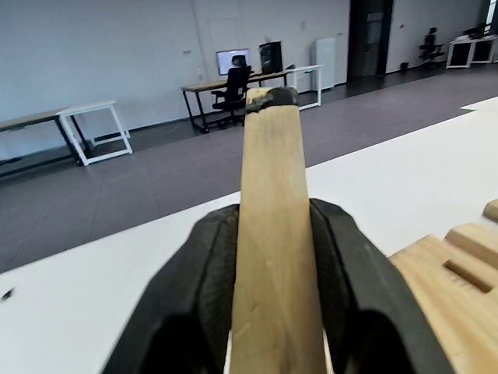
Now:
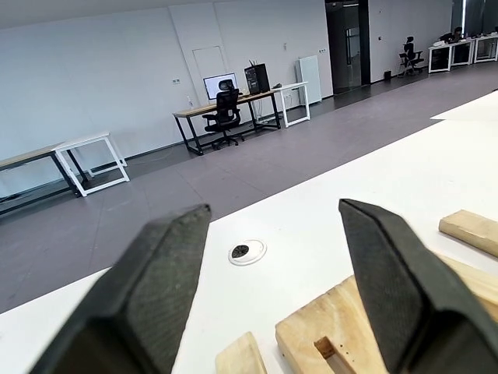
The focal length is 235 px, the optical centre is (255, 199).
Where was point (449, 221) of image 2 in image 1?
[496, 206]
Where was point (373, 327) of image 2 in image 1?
on the gripper
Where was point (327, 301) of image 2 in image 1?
hidden
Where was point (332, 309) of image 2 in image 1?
hidden
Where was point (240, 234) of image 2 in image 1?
hidden
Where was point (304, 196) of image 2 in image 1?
[331, 175]
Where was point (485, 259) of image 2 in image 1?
out of view
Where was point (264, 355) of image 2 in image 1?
hidden
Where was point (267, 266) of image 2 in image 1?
hidden
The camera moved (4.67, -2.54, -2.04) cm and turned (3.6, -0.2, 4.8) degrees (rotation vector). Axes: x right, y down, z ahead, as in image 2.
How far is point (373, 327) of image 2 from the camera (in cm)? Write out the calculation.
Same point in image 1: it moves with the camera, so can't triangulate
Depth by eye ≈ 7.4 cm
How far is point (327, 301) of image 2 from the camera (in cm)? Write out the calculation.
Same point in image 1: hidden, so can't triangulate
Depth by eye ≈ 22.5 cm
